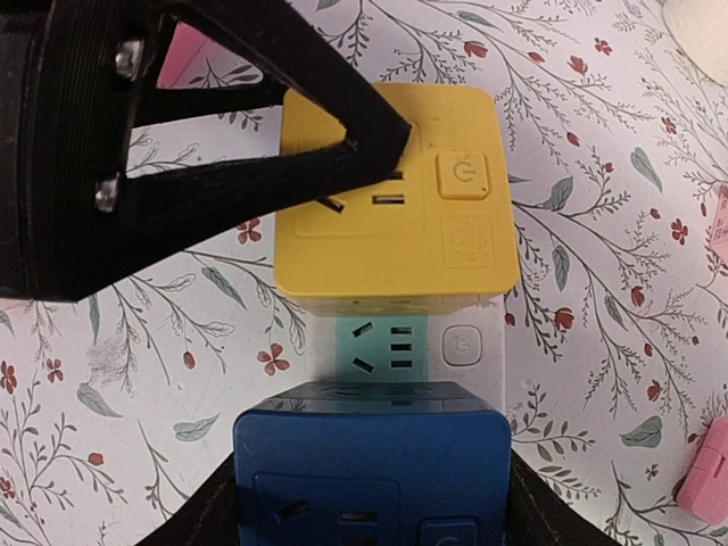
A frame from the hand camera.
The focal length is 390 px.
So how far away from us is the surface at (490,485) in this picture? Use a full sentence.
The distance between the lens and the surface at (490,485) is 7.1 centimetres.

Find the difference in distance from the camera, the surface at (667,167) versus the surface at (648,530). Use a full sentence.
Compared with the surface at (648,530), the surface at (667,167) is farther from the lens by 4.1 centimetres.

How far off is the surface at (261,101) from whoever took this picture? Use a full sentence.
Looking through the camera, the surface at (261,101) is about 14.8 centimetres away.

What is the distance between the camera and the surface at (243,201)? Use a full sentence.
The z-distance from the camera to the surface at (243,201) is 7.0 centimetres.

